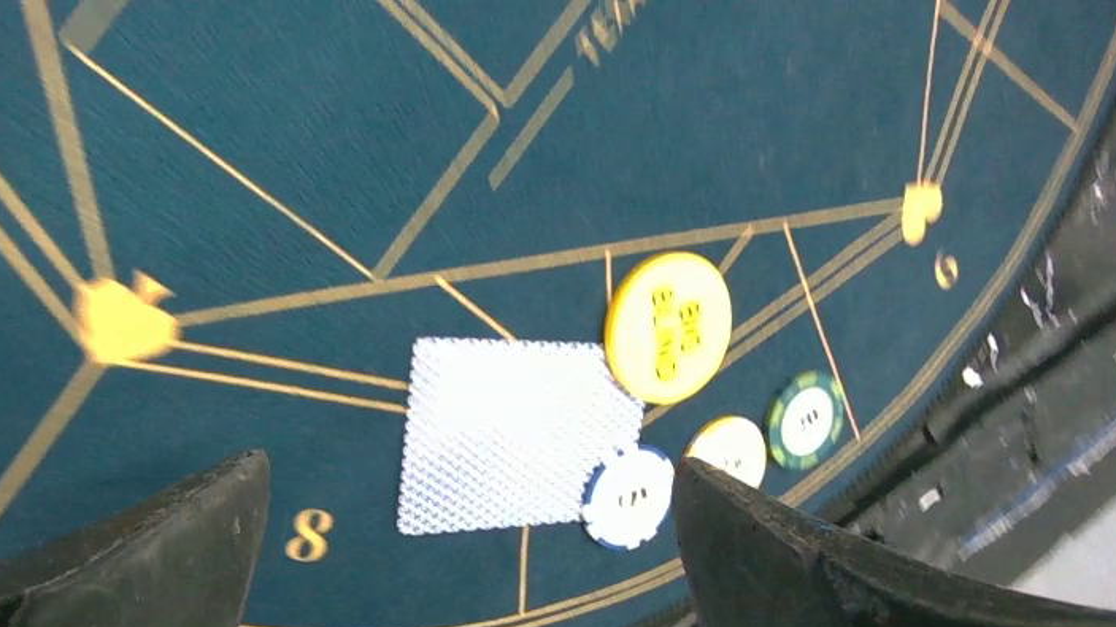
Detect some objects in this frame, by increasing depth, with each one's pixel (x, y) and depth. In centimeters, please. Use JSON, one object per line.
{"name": "yellow white poker chip", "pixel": [669, 323], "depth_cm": 23.4}
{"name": "white blue poker chip", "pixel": [626, 502], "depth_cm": 25.1}
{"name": "green poker chip", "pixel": [807, 419], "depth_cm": 27.7}

